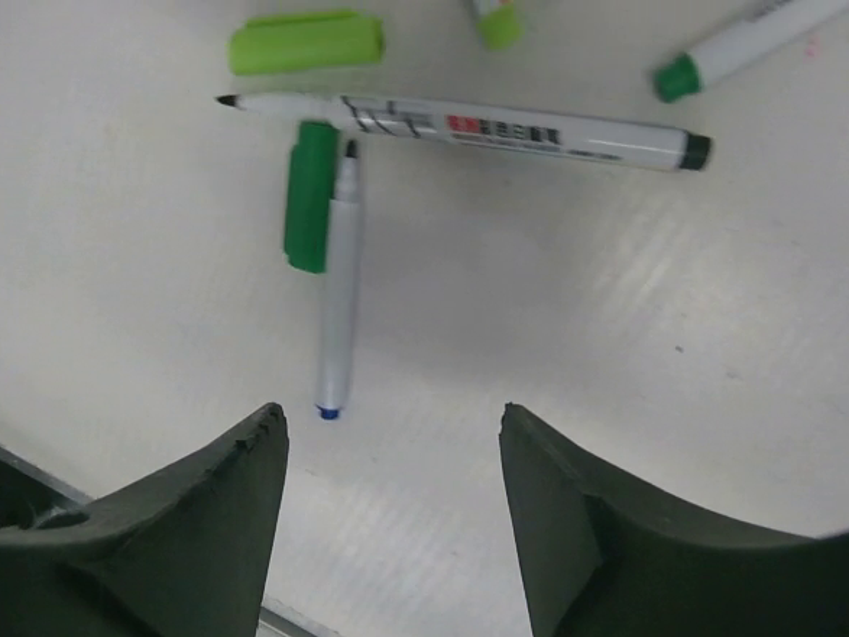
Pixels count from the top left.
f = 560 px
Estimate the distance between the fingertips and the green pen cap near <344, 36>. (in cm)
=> 10.2 cm
